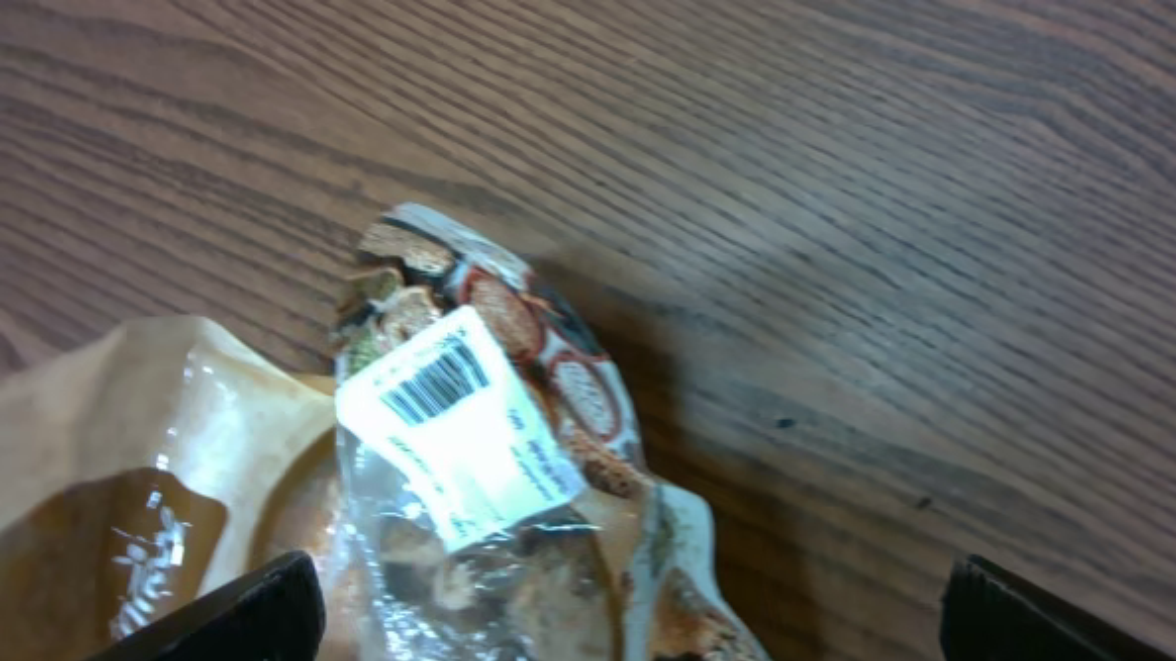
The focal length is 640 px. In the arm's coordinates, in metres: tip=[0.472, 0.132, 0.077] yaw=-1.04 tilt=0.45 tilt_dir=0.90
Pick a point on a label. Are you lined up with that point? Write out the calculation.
Label: at (438, 406)
Spot straight below the gripper: (667, 506)
Error right in the picture ≈ -0.046 m
Error up in the picture ≈ 0.023 m
Picture right, in the arm's axes = (cos(yaw), sin(yaw)) = (cos(-1.04), sin(-1.04)) = (0.506, -0.862)
Picture up, in the arm's axes = (-sin(yaw), cos(yaw)) = (0.862, 0.506)
Move = error right × picture right + error up × picture up = -0.046 × (0.506, -0.862) + 0.023 × (0.862, 0.506) = (-0.003, 0.051) m
New position = tip + move = (0.472, 0.132) + (-0.003, 0.051) = (0.469, 0.183) m
Length of the move = √((-0.003)² + 0.051²) = 0.051 m
Lined up (within 0.02 m)? 0.051 ≥ 0.02, so no
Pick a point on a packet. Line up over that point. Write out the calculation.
Packet: at (535, 551)
Spot straight below the gripper: (667, 506)
Error right in the picture ≈ -0.027 m
Error up in the picture ≈ -0.008 m
Picture right, in the arm's axes = (cos(yaw), sin(yaw)) = (cos(-1.04), sin(-1.04)) = (0.506, -0.862)
Picture up, in the arm's axes = (-sin(yaw), cos(yaw)) = (0.862, 0.506)
Move = error right × picture right + error up × picture up = -0.027 × (0.506, -0.862) + (-0.008) × (0.862, 0.506) = (-0.021, 0.019) m
New position = tip + move = (0.472, 0.132) + (-0.021, 0.019) = (0.451, 0.151) m
Length of the move = √((-0.021)² + 0.019²) = 0.028 m
Lined up to begin with (within 0.02 m)? 0.028 ≥ 0.02, so no
